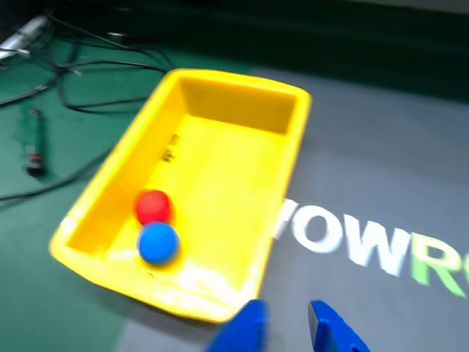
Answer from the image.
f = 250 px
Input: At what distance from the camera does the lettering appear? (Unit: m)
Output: Approximately 0.228 m
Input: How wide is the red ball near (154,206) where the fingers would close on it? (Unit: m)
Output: Approximately 0.031 m
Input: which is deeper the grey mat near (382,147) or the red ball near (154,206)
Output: The grey mat
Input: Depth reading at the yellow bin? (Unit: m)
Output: Approximately 0.254 m
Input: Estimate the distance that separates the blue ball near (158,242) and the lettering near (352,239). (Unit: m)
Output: Approximately 0.168 m
